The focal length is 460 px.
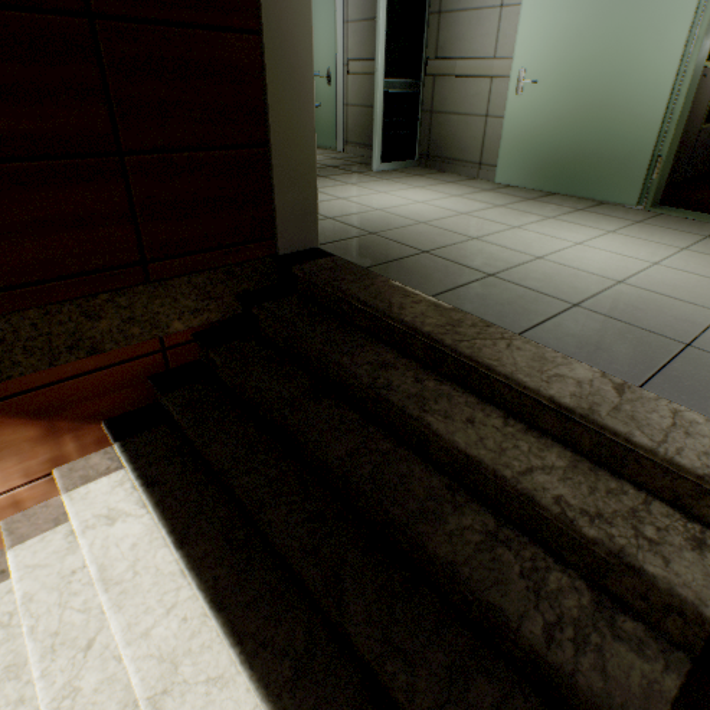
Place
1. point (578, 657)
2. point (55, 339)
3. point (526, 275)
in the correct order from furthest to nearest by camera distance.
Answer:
point (526, 275), point (55, 339), point (578, 657)

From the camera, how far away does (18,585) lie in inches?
83.2

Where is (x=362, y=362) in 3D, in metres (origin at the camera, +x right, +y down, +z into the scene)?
(0.04, 0.03, 2.05)

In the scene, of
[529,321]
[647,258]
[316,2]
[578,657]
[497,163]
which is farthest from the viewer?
[316,2]

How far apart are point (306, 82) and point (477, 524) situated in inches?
90.3

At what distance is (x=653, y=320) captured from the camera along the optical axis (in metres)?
2.06

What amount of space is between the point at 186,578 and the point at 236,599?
378 millimetres

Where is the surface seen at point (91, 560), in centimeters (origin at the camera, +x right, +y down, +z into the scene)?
(-110, 86, 201)

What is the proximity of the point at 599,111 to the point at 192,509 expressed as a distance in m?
4.40

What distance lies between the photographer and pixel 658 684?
43.9 inches

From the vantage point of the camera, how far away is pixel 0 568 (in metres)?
2.38

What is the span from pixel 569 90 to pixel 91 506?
4.76 metres

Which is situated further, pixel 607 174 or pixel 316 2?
pixel 316 2

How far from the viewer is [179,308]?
2498 millimetres

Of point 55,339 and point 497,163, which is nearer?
point 55,339

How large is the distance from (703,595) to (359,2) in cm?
691

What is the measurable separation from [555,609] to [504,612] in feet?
0.47

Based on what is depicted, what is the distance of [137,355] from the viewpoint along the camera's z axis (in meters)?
2.49

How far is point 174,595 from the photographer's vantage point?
188 centimetres

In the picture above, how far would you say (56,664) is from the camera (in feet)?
6.04

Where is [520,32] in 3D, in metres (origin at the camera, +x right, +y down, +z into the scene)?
(1.54, -3.00, 4.11)

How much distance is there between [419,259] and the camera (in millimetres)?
2723

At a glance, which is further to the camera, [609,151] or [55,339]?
[609,151]
